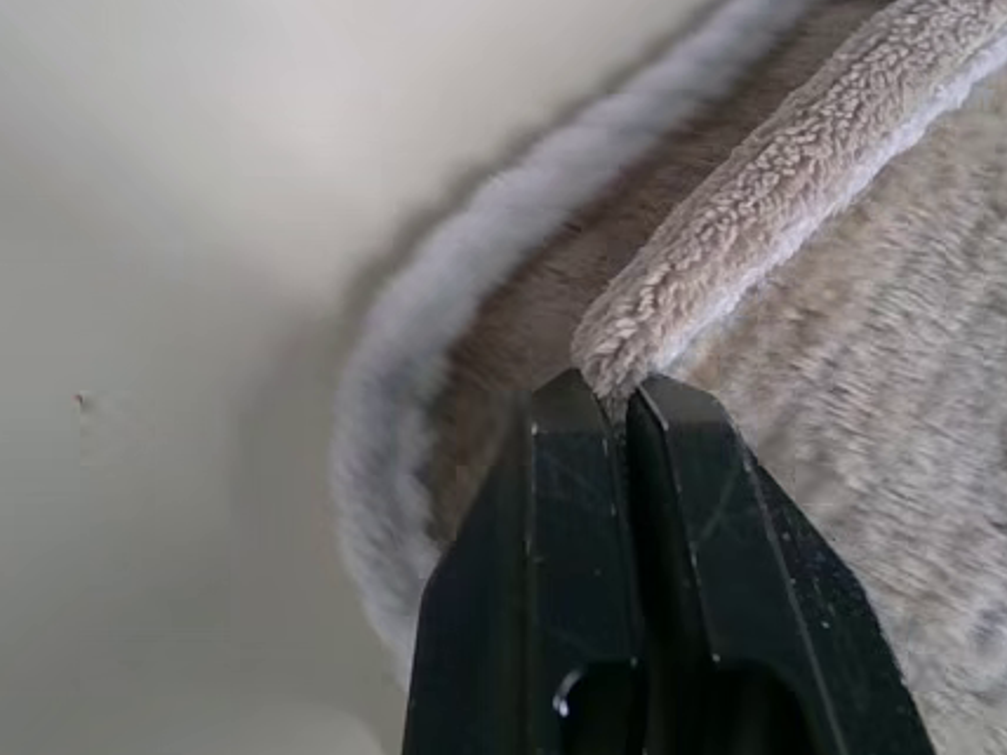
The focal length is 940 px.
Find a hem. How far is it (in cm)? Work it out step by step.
Location: (885, 71)
Edges: (875, 17), (955, 107)
Apparent span = √((955 − 875)² + (107 − 17)²) = 120 px
True span ≈ 1.4 cm
Distance = focal length × true span / apparent span = 940 × 1.4 / 120 = 11.0 cm
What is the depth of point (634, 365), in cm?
9.2
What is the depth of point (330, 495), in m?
0.106
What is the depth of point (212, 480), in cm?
10.4
